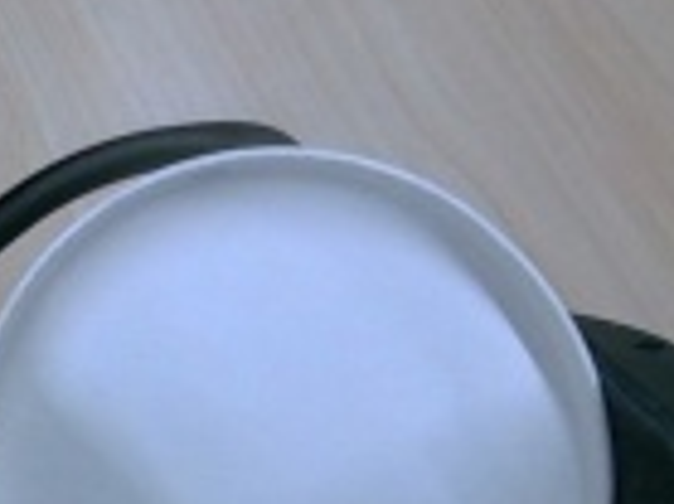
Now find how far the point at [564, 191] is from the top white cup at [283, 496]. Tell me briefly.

Roughly 23.3 cm in a straight line.

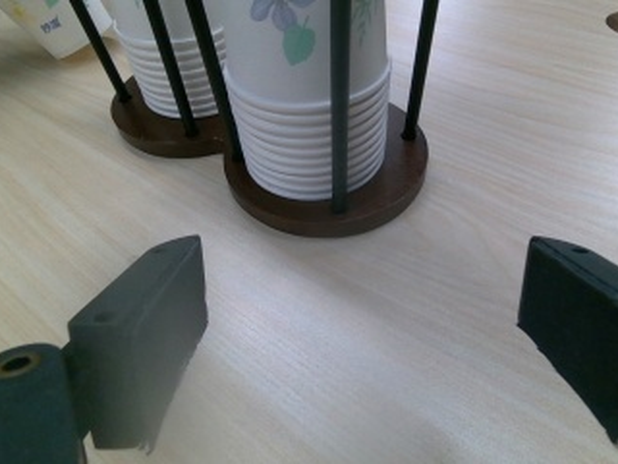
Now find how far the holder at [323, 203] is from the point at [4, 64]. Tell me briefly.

Roughly 30.5 cm in a straight line.

